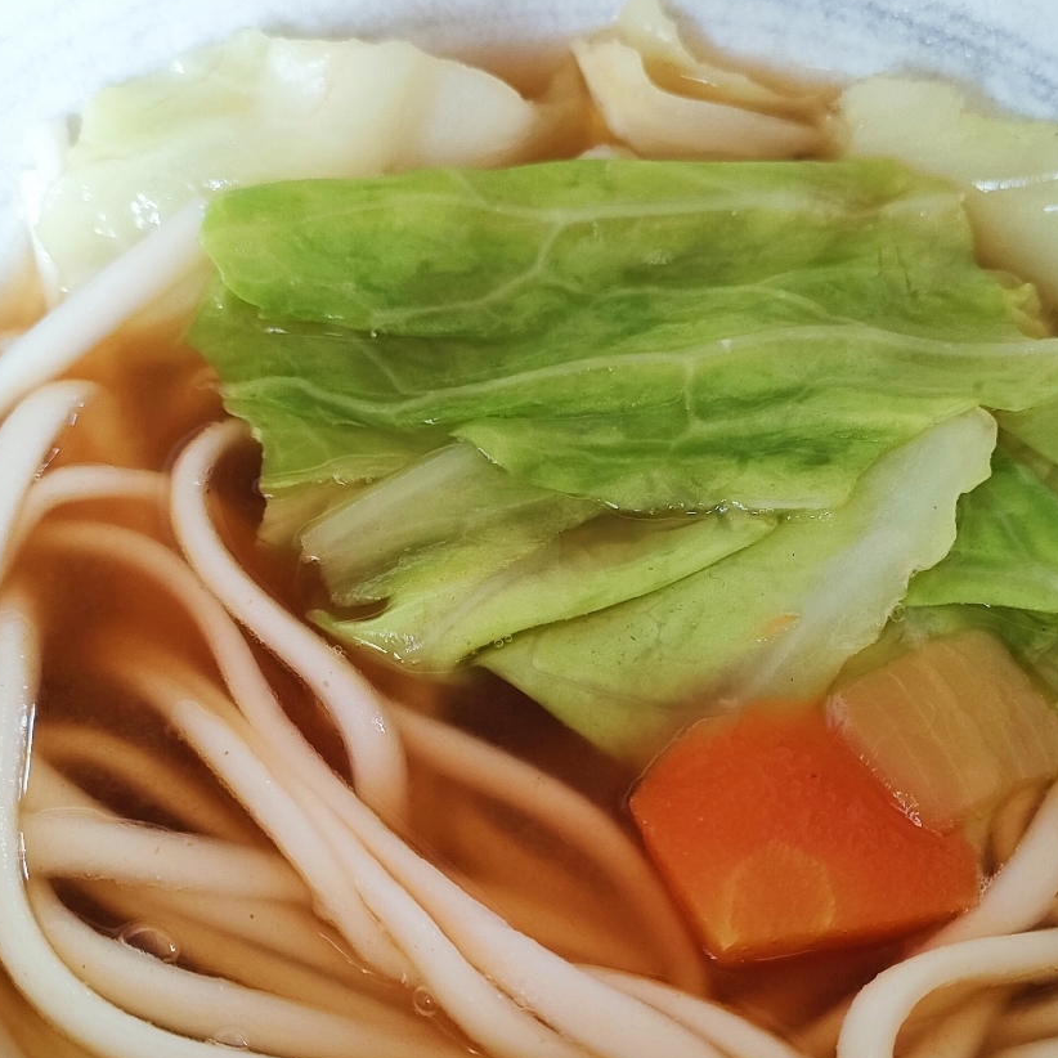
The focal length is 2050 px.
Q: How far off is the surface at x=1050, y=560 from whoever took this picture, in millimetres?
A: 180 millimetres.
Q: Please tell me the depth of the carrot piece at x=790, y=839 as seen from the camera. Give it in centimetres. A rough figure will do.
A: I'd estimate 18 centimetres.
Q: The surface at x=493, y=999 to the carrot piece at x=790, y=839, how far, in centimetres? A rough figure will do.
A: Estimated: 3 centimetres.
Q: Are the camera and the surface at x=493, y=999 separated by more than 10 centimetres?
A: yes
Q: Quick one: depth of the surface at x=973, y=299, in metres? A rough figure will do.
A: Around 0.19 metres.
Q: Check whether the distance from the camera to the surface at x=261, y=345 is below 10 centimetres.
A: no
